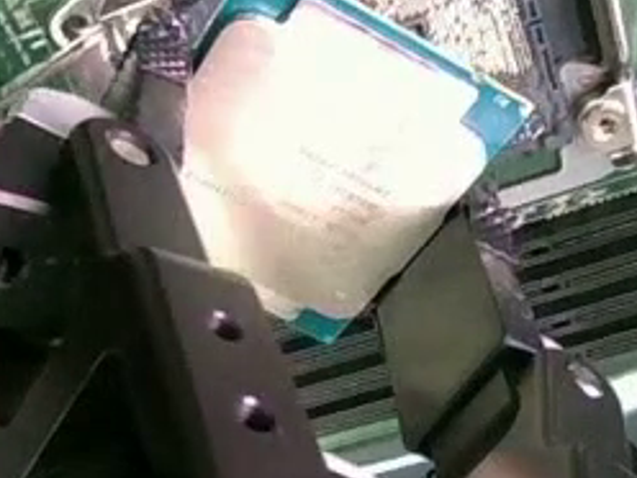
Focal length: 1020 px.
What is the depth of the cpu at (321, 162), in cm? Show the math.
True size ≈ 4.1 cm
Edges: (187, 85), (434, 227)
Size in the image = √((434 − 187)² + (227 − 85)²) = 285 px
Depth = focal length × true size / size in the image = 1020 × 4.1 / 285 = 14.7 cm
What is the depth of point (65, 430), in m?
0.092
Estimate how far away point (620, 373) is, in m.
0.227
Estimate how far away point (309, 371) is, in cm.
22.6
